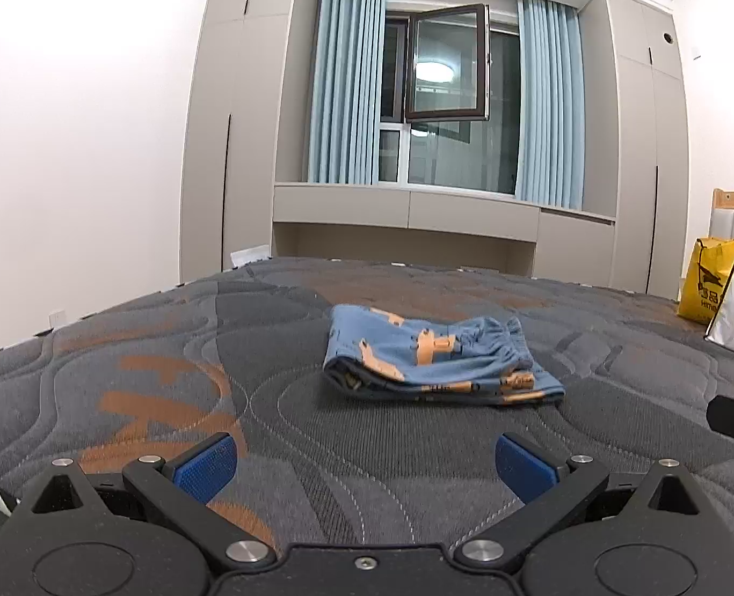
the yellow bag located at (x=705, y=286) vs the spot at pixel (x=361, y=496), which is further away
The yellow bag located at (x=705, y=286)

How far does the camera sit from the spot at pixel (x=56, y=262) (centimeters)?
120.9 centimeters

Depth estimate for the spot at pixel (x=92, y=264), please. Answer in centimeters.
142.2 centimeters

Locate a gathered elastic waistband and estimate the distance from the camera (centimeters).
(x=501, y=334), 42.2 centimeters

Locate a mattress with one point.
(x=147, y=377)

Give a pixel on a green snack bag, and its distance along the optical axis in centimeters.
Not in frame

